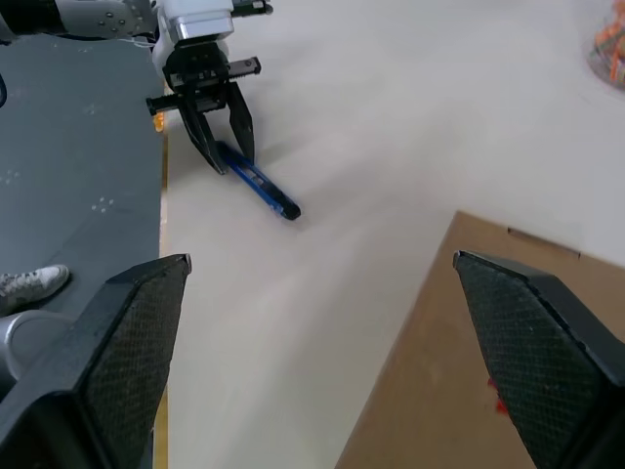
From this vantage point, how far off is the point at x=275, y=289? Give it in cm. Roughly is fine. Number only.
25

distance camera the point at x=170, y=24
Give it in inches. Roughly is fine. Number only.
10

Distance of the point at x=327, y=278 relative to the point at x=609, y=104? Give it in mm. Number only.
311

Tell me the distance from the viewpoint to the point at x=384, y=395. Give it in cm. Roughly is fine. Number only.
19

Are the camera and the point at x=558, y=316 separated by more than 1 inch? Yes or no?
Yes

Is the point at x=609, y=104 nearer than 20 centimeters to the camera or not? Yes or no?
No

